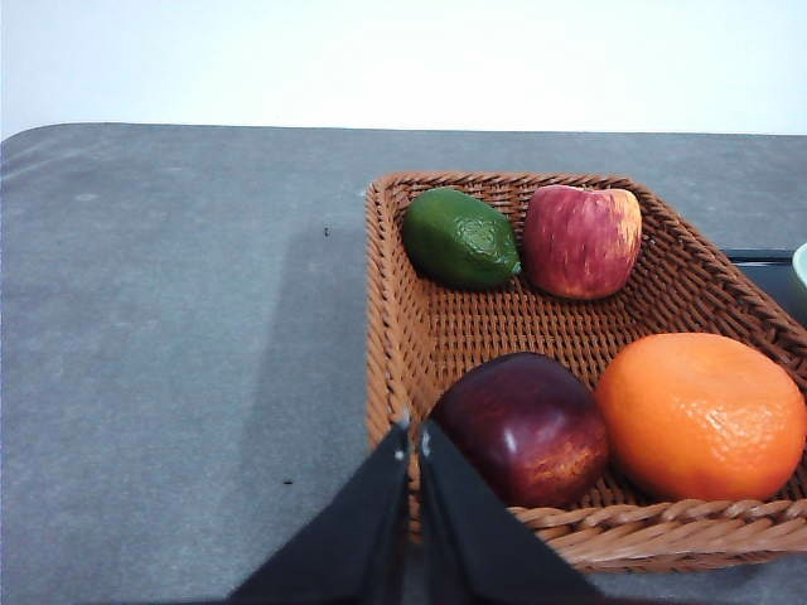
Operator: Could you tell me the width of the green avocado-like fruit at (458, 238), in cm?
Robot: 5.6 cm
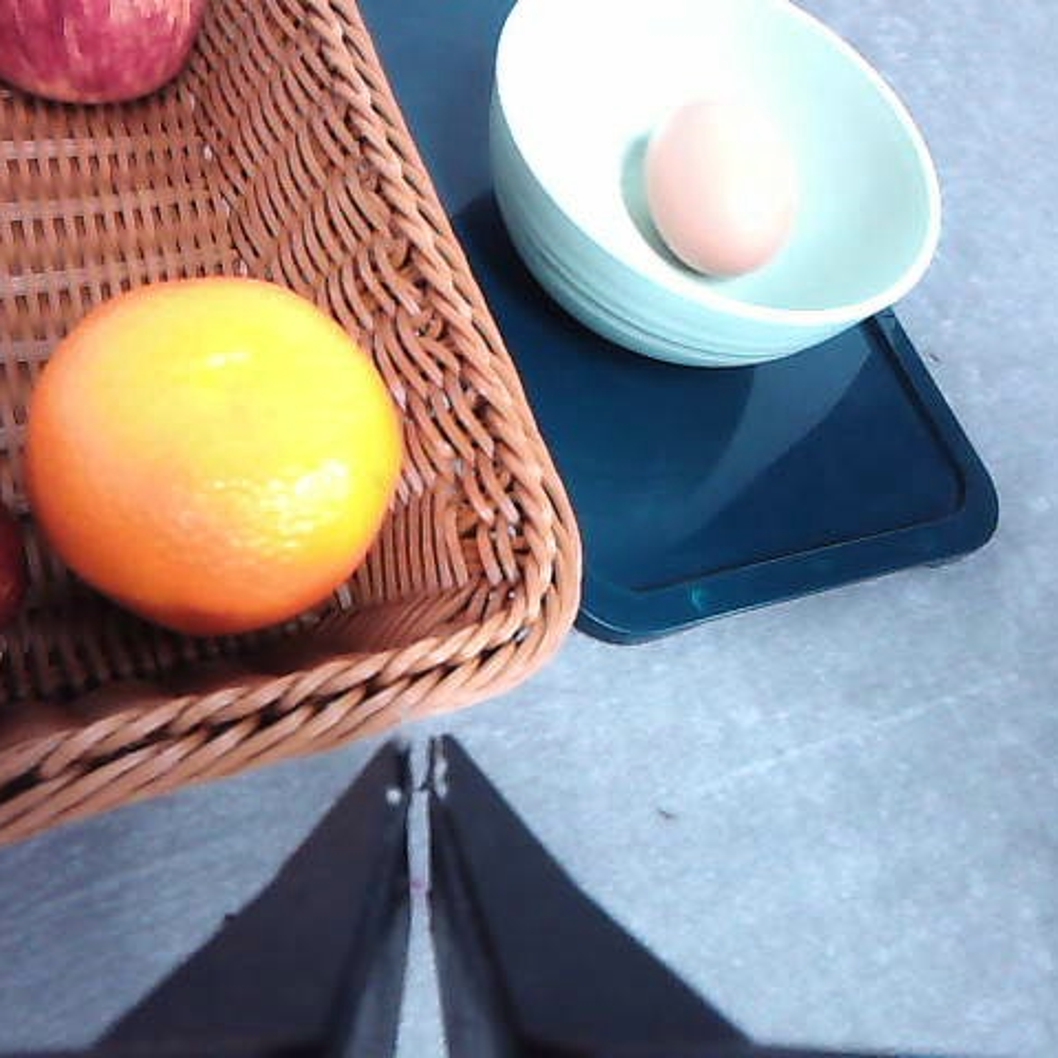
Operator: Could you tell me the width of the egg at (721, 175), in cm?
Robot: 4.9 cm
